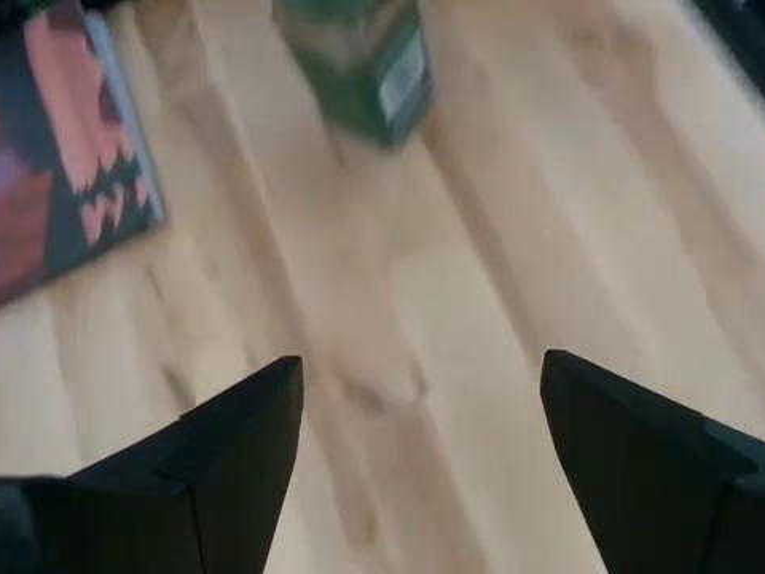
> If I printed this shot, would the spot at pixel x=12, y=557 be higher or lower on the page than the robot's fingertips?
Lower
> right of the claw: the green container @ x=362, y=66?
No
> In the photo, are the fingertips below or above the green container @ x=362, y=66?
Below
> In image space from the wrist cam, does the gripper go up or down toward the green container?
Up
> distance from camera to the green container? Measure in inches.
Approx. 7.8 inches
